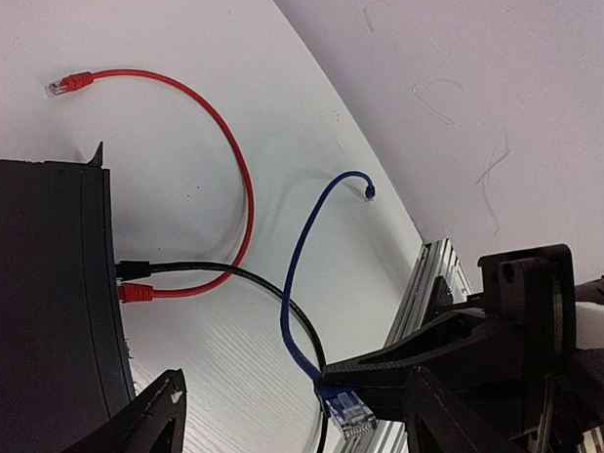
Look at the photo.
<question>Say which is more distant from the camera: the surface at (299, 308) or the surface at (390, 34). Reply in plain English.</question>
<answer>The surface at (390, 34) is further away.</answer>
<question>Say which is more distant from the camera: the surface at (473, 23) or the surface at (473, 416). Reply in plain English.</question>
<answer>The surface at (473, 23) is further away.</answer>
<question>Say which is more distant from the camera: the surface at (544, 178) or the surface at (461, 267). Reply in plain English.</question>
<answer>The surface at (461, 267) is further away.</answer>
